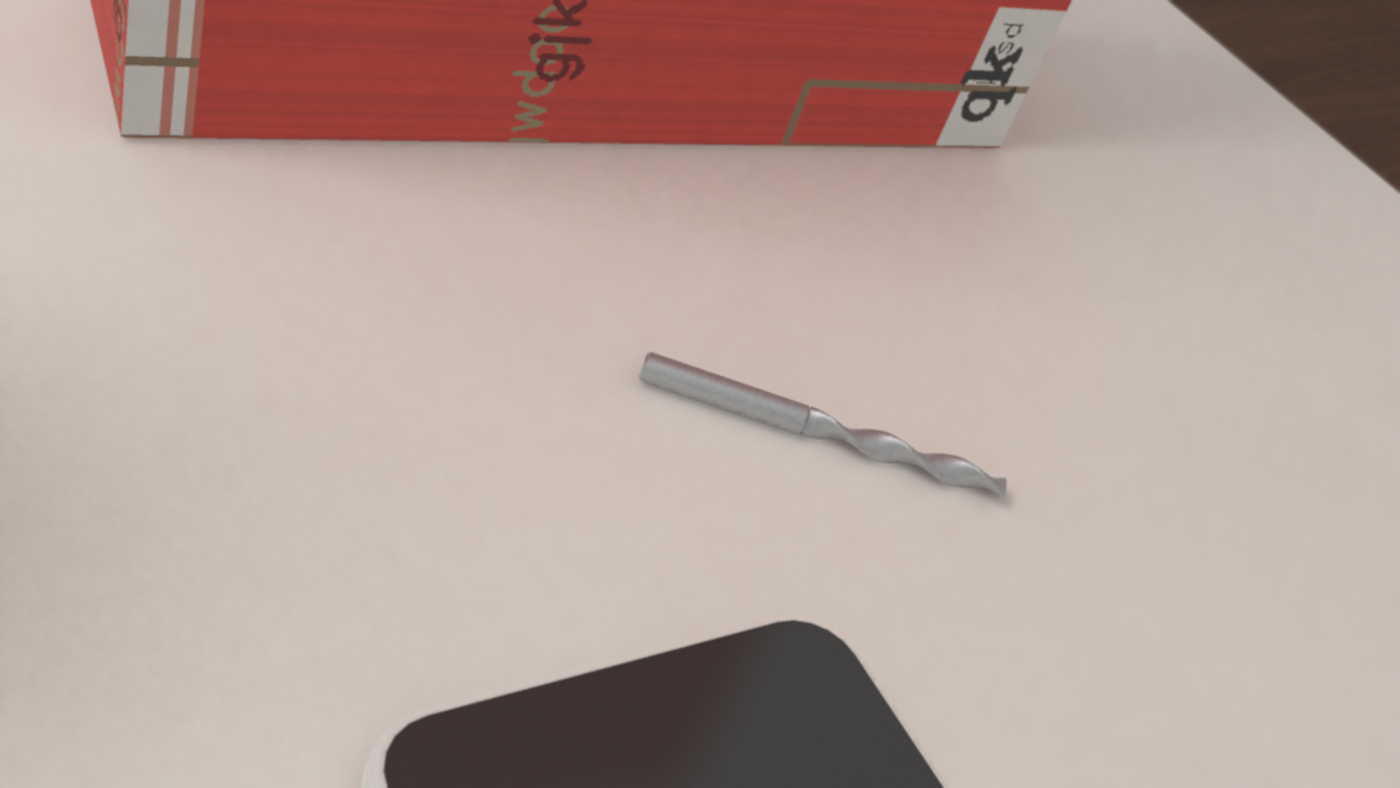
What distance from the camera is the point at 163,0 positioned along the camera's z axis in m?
0.27

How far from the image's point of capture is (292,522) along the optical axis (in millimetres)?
236

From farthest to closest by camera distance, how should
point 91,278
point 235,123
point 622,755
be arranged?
point 235,123
point 91,278
point 622,755

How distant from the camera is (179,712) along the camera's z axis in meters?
0.21

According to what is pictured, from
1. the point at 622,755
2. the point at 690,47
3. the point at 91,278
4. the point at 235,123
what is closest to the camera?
the point at 622,755

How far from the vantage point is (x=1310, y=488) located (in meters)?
0.31

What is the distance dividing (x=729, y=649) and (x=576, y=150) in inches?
5.17

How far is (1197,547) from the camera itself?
29.1cm

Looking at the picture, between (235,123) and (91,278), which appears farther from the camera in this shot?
(235,123)

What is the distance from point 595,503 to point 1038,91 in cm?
20.1

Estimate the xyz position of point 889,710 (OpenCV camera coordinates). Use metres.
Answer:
(0.027, 0.045, 0.232)

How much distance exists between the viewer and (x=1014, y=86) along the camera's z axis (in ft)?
1.19

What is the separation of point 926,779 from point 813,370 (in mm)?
93

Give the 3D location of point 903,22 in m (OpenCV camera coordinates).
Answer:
(0.042, -0.077, 0.336)

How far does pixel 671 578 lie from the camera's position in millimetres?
249

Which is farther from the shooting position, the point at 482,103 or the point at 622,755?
the point at 482,103

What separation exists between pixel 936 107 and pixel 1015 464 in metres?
0.10

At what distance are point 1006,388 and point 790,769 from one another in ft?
0.38

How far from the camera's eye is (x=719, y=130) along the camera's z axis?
1.112 feet

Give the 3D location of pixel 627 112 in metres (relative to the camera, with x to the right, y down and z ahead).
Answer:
(-0.015, -0.057, 0.326)

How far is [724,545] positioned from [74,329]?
0.11 meters

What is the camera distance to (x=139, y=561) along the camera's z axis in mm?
223
